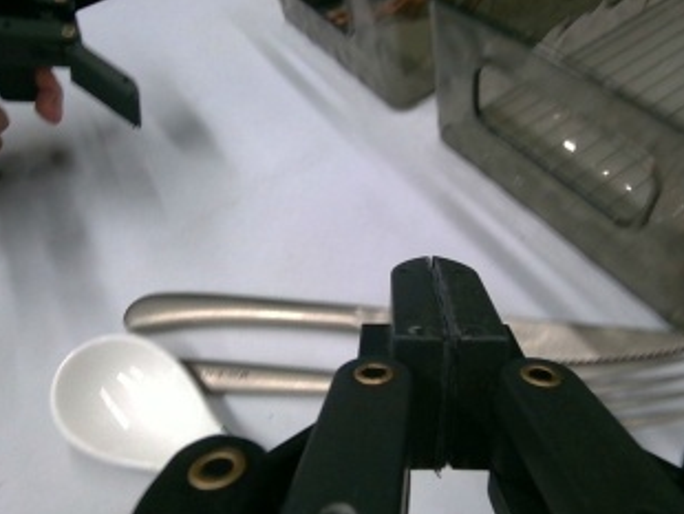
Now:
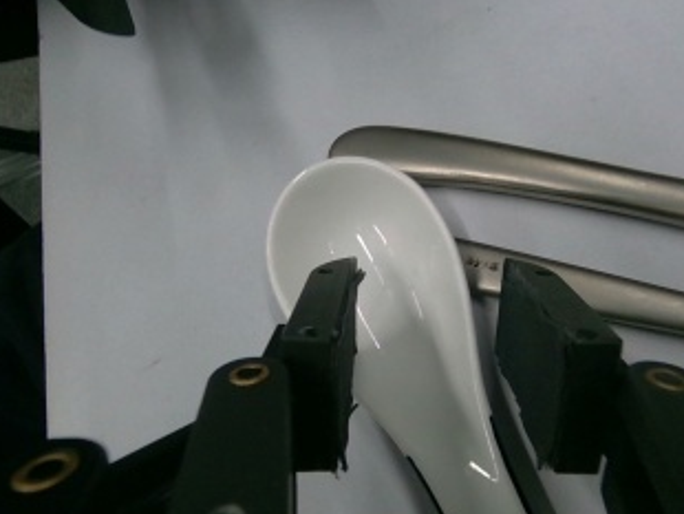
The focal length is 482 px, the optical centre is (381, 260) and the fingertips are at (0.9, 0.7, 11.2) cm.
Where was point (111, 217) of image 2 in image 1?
out of view
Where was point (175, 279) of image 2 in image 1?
[17, 422]
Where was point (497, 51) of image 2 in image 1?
[237, 230]
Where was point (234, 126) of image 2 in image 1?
[67, 301]
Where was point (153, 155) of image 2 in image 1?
[5, 332]
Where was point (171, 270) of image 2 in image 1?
[14, 416]
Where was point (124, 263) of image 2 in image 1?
out of view
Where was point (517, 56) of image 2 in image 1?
[249, 232]
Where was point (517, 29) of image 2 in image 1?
[251, 214]
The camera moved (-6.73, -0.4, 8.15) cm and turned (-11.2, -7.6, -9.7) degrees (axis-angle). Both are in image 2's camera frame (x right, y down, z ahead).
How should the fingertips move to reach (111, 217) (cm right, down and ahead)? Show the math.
In image 1: out of view, so can't triangulate
Estimated depth ≈ 15.3 cm
Right of the camera = (x − centre x) × depth / focal length = (111 − 381) × 15.3 / 482 = -8.6 cm
Down from the camera = (y − centre y) × depth / focal length = (217 − 260) × 15.3 / 482 = -1.4 cm
Offset = (right, down, depth) − fingertips = (-8.6, -1.4, 15.3) − (0.9, 0.7, 11.2) = (-9.5, -2.1, 4.1) cm
Is that point where the fingertips would close? no
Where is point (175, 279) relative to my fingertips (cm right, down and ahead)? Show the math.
In image 1: (17, 422)
Lens distortion: small
Without the rotation = (17, 422) rotated by (11.2, 7.6, 9.7) degrees = (106, 263)
Disparity in x = 106 − 175 = -69 px
Pixels from centre = 106 − 381 = -275 px
Depth = (focal length × move right − pixels from centre × move ahead) / disparity = (482 × (-6.73) − (-275) × 8.15) / (-69) = (-3243.86 − (-2241.25)) / (-69) = -1002.61 / (-69) = 14.5 cm
Right of the camera = (x − centre x) × depth / focal length = (175 − 381) × 14.5 / 482 = -6.2 cm
Down from the camera = (y − centre y) × depth / focal length = (279 − 260) × 14.5 / 482 = 0.6 cm
Offset = (right, down, depth) − fingertips = (-6.2, 0.6, 14.5) − (0.9, 0.7, 11.2) = (-7.1, -0.1, 3.3) cm
Is that point where the fingertips would close? no
